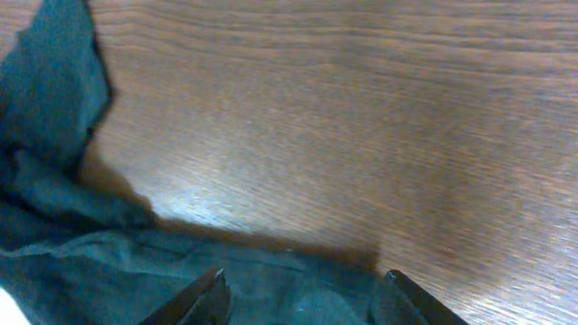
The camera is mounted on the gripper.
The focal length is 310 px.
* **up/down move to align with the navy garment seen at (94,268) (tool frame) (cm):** 6 down
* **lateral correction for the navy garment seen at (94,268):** left
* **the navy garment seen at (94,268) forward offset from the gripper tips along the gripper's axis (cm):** 8
